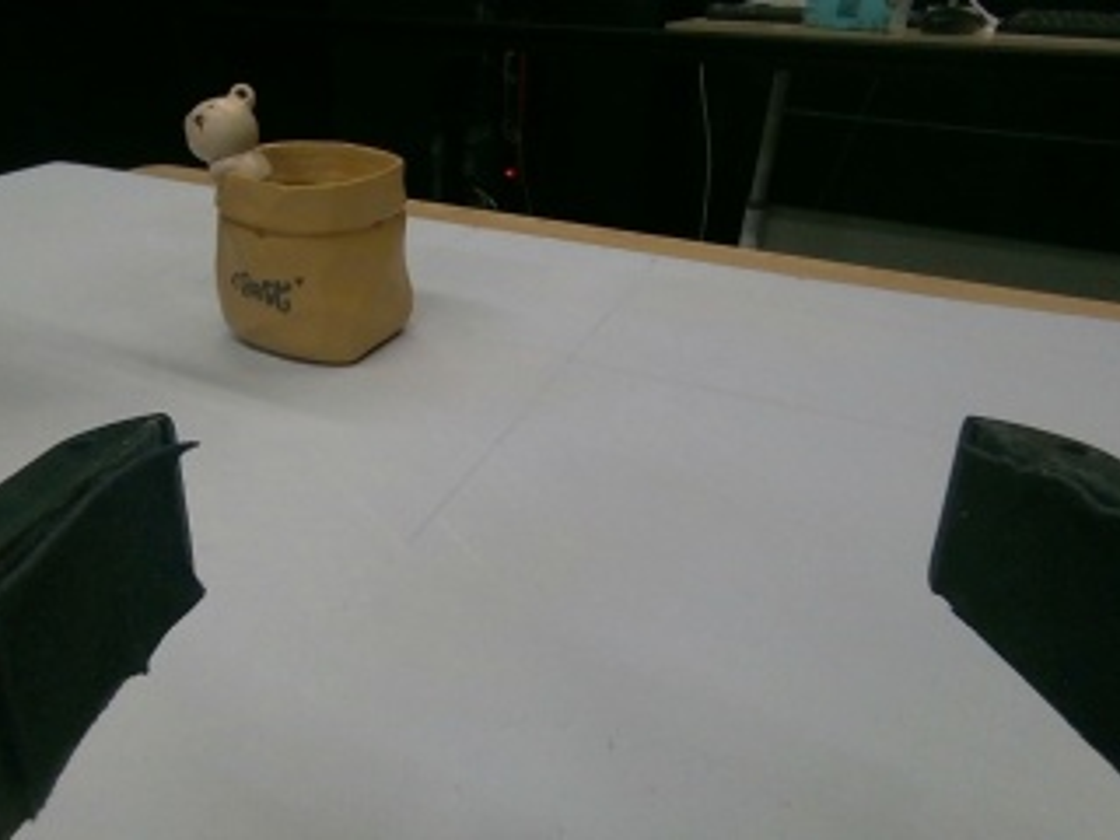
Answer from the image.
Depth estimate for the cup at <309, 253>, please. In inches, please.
Roughly 11.6in from the viewpoint.
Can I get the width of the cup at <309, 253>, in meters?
About 0.076m.
